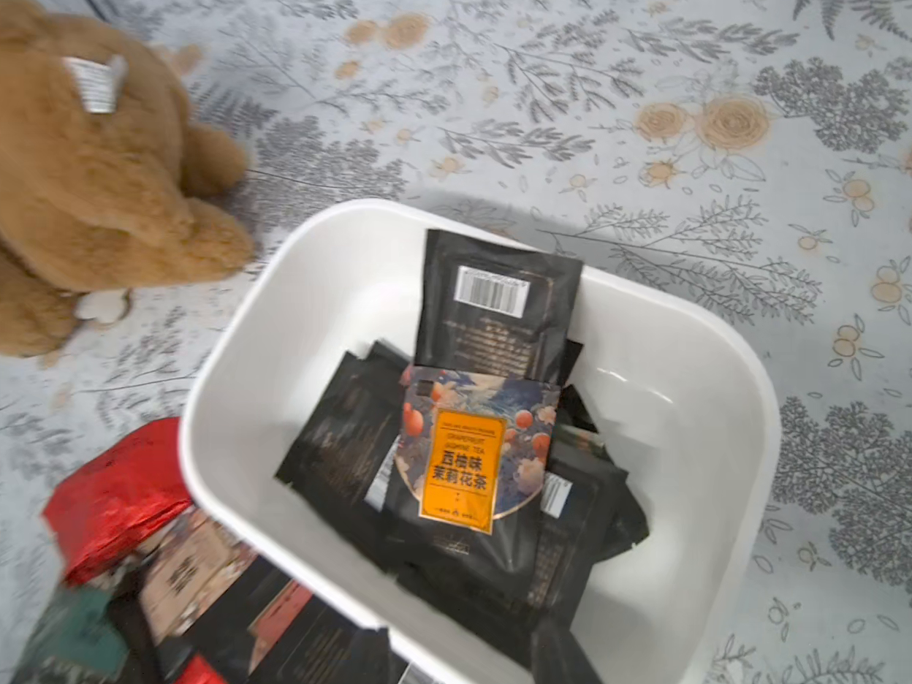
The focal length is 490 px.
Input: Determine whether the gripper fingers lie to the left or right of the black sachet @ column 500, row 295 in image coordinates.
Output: left
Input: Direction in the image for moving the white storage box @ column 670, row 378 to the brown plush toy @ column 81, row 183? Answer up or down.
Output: up
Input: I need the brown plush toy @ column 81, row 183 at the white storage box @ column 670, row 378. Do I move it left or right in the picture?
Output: right
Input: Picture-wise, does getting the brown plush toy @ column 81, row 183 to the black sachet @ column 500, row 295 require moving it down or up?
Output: down
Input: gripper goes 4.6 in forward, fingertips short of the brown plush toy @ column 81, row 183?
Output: yes
